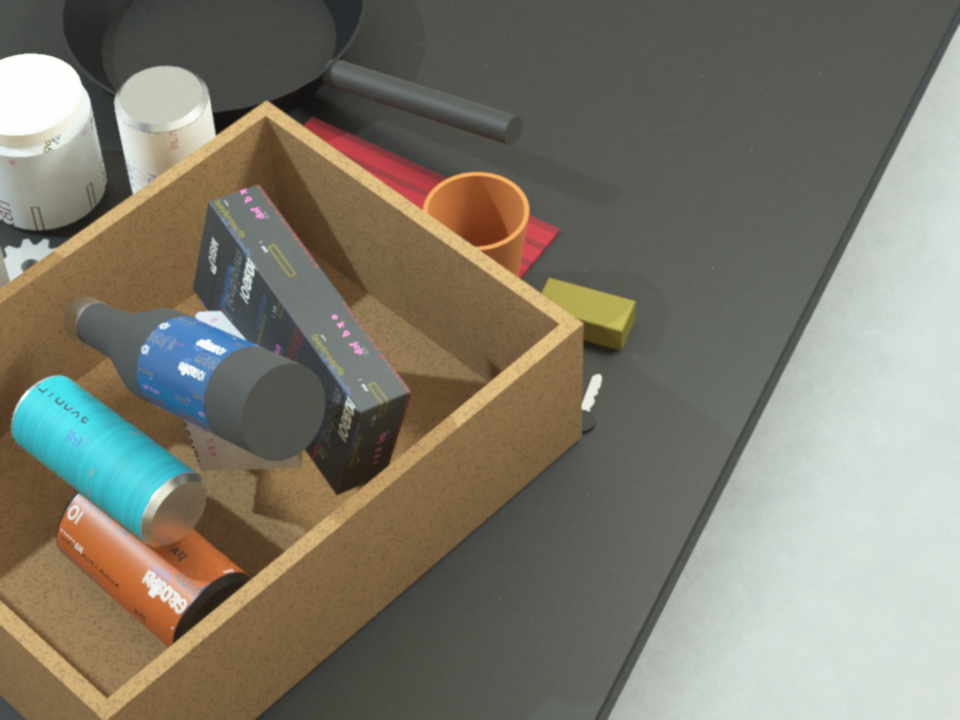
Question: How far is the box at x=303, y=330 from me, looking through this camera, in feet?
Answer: 4.7

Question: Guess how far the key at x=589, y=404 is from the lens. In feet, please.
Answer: 5.2

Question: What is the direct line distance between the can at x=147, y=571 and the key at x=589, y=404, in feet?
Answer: 1.1

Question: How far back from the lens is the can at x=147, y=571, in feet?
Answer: 4.7

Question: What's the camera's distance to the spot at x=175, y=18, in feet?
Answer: 6.0

